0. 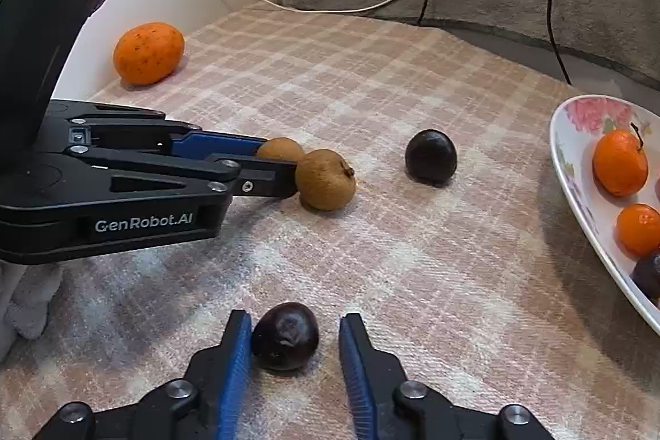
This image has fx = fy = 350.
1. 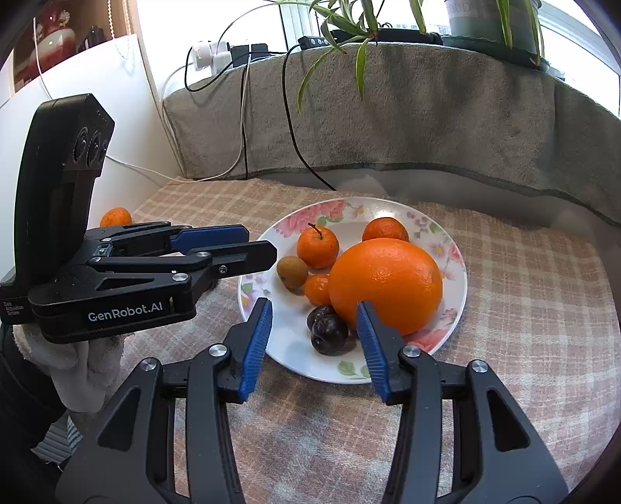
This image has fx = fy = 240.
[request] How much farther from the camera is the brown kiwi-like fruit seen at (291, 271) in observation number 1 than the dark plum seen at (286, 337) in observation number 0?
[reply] 8.0 cm
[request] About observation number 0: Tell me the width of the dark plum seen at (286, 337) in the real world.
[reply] 2.1 cm
